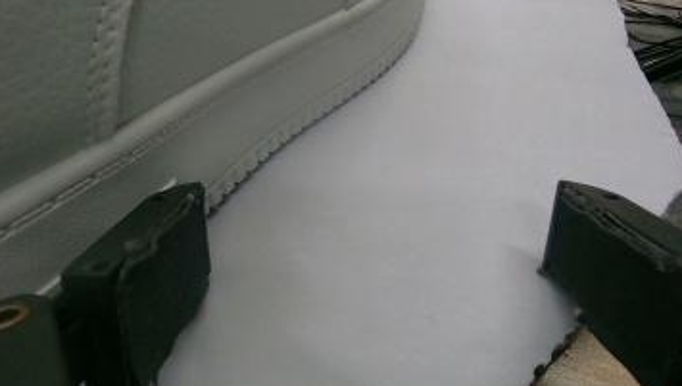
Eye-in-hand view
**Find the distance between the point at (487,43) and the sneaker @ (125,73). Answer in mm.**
148

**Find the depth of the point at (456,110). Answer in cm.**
15

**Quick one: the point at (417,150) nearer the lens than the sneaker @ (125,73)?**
Nope.

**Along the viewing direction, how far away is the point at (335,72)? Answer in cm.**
14

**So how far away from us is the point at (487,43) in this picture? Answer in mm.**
176

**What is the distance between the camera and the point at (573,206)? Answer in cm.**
8

